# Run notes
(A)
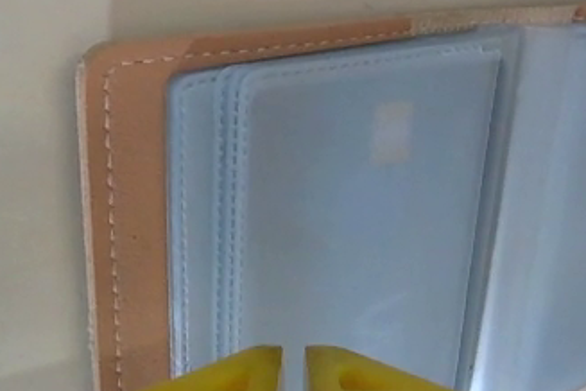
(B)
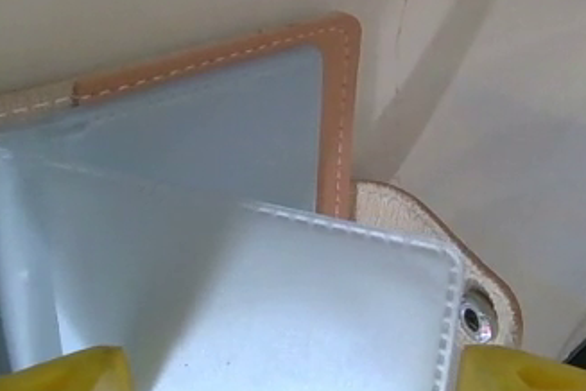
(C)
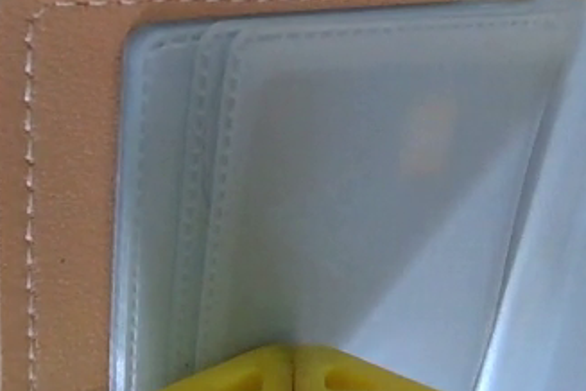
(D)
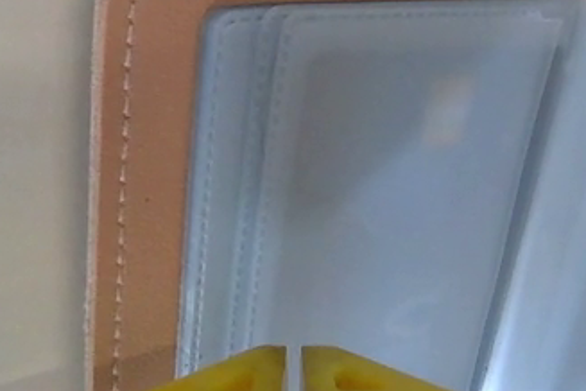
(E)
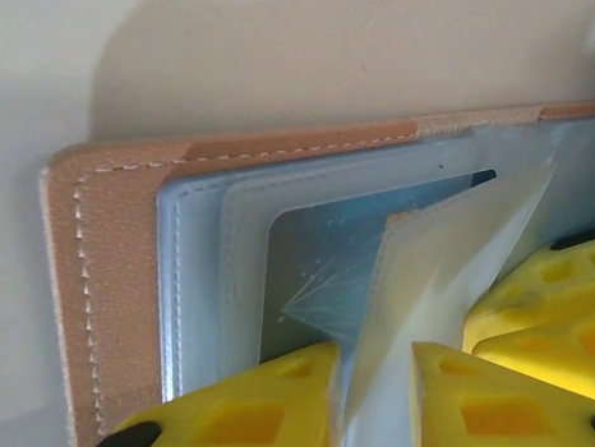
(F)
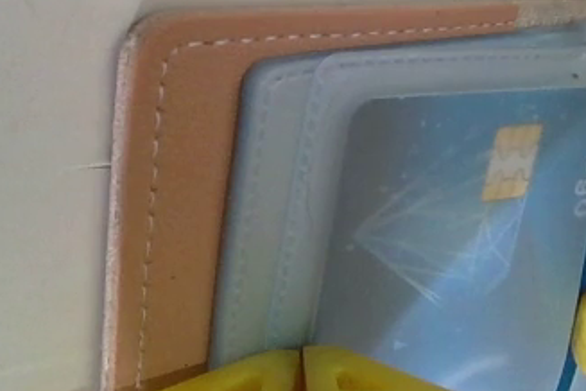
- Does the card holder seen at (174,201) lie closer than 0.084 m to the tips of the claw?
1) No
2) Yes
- 2) Yes
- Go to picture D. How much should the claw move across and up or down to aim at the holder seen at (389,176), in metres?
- 0.014 m to the right, 0.018 m up
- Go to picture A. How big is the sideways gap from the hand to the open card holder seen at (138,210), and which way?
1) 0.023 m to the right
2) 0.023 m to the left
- 2) 0.023 m to the left
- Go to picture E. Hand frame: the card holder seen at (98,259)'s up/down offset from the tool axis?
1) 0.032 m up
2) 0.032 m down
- 1) 0.032 m up
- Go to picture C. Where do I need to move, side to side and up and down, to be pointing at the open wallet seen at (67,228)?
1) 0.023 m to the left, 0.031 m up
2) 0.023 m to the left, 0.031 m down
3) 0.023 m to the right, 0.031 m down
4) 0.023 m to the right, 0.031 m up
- 1) 0.023 m to the left, 0.031 m up
